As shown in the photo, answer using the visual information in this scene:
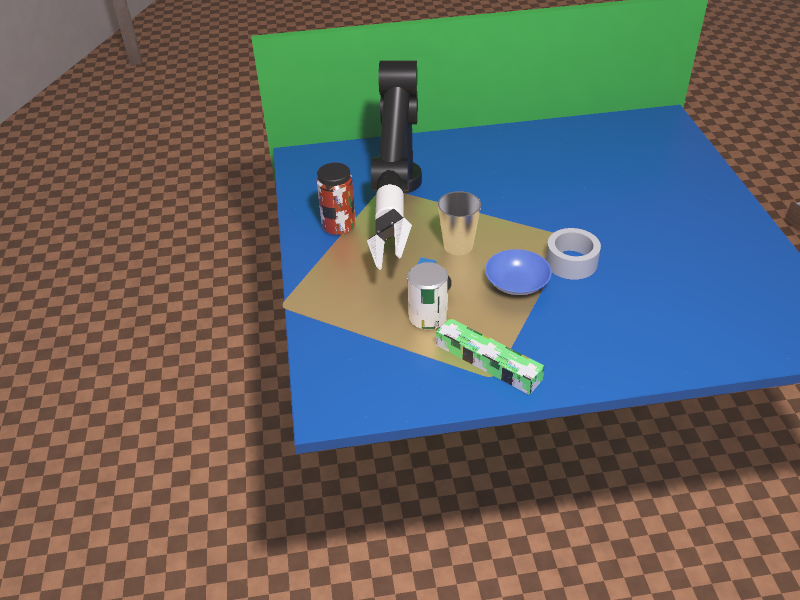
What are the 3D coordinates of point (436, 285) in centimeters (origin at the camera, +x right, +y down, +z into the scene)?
(6.5, -2.6, 147.2)

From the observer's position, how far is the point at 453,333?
1.482 meters

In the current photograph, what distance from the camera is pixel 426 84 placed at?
1.976m

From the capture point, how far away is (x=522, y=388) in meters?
1.421

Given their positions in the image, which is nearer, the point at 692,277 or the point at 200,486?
the point at 692,277

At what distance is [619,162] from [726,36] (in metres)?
2.528

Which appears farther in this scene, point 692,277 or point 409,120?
point 409,120

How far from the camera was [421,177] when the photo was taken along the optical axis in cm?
187.8

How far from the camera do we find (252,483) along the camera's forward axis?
218.2 cm

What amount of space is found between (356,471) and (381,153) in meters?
0.908

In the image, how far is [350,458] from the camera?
2.232m

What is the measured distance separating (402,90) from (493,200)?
0.326m

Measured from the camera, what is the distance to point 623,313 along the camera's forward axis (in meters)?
1.562

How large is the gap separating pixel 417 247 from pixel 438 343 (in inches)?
11.51

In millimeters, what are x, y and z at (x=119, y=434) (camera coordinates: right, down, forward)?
(-792, 380, 2316)

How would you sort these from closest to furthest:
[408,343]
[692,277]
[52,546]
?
[408,343], [692,277], [52,546]

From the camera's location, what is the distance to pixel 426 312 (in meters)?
1.509
